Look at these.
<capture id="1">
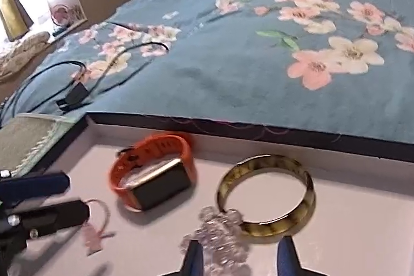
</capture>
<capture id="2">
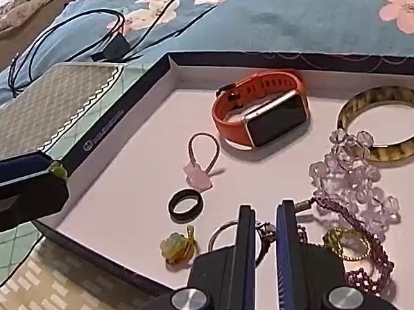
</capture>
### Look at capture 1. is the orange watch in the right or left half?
left

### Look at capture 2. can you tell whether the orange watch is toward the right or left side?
right

